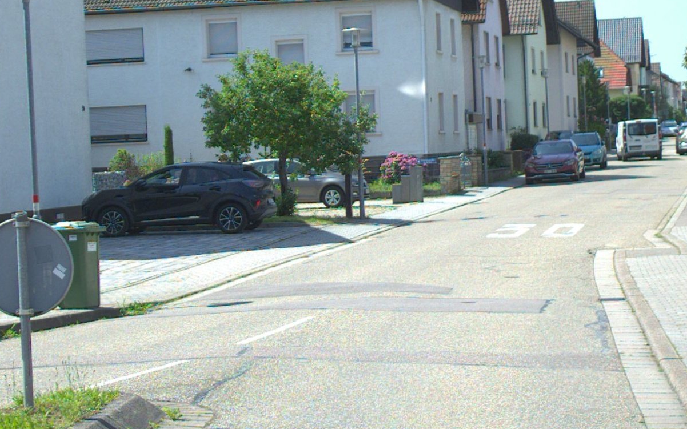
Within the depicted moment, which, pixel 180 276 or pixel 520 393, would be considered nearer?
pixel 520 393

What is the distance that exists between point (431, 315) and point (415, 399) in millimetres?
7085

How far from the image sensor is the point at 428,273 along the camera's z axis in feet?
92.5

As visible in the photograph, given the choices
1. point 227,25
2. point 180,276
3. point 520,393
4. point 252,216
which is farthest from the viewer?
point 227,25

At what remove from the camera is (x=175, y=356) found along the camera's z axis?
17.4 metres

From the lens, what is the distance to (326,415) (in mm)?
13268

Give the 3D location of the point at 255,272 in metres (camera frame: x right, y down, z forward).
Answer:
(-1.38, 0.91, 30.66)

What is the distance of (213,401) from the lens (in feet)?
45.5

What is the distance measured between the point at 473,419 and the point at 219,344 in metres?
5.88

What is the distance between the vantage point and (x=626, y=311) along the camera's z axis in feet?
71.5

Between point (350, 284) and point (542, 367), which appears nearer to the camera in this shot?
point (542, 367)

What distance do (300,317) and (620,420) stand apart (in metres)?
8.86

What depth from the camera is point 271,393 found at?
566 inches

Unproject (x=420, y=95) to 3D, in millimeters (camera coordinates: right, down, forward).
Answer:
(2659, -4080, 67750)

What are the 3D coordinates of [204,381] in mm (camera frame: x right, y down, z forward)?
(-1074, 1281, 15105)

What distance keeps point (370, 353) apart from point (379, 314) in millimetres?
4160

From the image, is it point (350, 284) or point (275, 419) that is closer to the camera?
point (275, 419)

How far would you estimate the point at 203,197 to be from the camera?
41261 mm

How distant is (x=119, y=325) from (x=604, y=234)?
53.4ft

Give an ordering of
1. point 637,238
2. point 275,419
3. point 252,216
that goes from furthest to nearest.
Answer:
point 252,216 > point 637,238 > point 275,419

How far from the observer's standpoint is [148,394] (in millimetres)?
14243

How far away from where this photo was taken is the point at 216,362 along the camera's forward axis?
16725mm

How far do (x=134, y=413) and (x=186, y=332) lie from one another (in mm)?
8341
